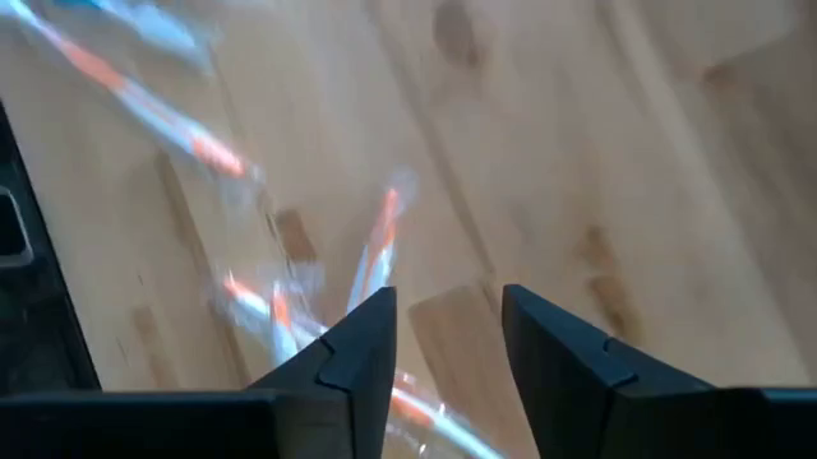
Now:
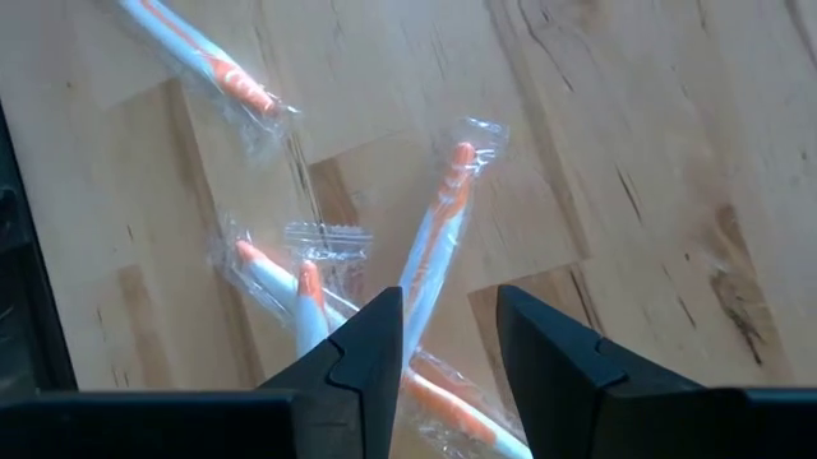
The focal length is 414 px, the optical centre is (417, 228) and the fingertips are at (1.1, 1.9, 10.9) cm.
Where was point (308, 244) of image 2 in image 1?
[279, 278]
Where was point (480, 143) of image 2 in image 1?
[402, 188]
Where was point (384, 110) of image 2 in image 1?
[329, 169]
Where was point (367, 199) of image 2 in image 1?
[321, 240]
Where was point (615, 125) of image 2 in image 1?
[504, 169]
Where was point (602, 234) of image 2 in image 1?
[502, 253]
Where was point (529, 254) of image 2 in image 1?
[446, 273]
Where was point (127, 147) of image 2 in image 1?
[130, 210]
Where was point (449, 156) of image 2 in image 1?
[380, 201]
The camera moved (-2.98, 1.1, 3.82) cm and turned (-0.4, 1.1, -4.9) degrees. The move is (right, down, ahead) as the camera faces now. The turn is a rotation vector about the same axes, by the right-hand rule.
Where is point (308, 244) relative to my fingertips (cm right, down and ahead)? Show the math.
In image 1: (279, 278)
Lens distortion: small
Without the rotation = (279, 278) rotated by (0.4, -1.1, 4.9) degrees = (267, 263)
Disparity in x = 267 − 308 = -41 px
Pixels from centre = 267 − 417 = -150 px
Depth = (focal length × move right − pixels from centre × move ahead) ÷ disparity = (414 × (-2.98) − (-150) × 3.82) ÷ (-41) = (-1233.72 − (-573)) ÷ (-41) = -660.72 ÷ (-41) = 16.1 cm
Right of the camera = (x − centre x) × depth ÷ focal length = (308 − 417) × 16.1 ÷ 414 = -4.2 cm
Down from the camera = (y − centre y) × depth ÷ focal length = (244 − 228) × 16.1 ÷ 414 = 0.6 cm
From the fingertips = (right, down, depth) − fingertips = (-4.2, 0.6, 16.1) − (1.1, 1.9, 10.9) = (-5.3, -1.3, 5.2) cm
Would closing now pinch that exact spot? no
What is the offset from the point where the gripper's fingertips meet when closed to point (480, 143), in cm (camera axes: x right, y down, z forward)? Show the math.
In image 1: (402, 188)
Lens distortion: small
Without the rotation = (402, 188) rotated by (0.4, -1.1, 4.9) degrees = (398, 184)
Disparity in x = 398 − 480 = -82 px
Pixels from centre = 398 − 417 = -19 px
Depth = (focal length × move right − pixels from centre × move ahead) ÷ disparity = (414 × (-2.98) − (-19) × 3.82) ÷ (-82) = (-1233.72 − (-72.58)) ÷ (-82) = -1161.14 ÷ (-82) = 14.2 cm
Right of the camera = (x − centre x) × depth ÷ focal length = (480 − 417) × 14.2 ÷ 414 = 2.2 cm
Down from the camera = (y − centre y) × depth ÷ focal length = (143 − 228) × 14.2 ÷ 414 = -2.9 cm
From the fingertips = (right, down, depth) − fingertips = (2.2, -2.9, 14.2) − (1.1, 1.9, 10.9) = (1.1, -4.8, 3.3) cm
Would closing now pinch that exact spot? no
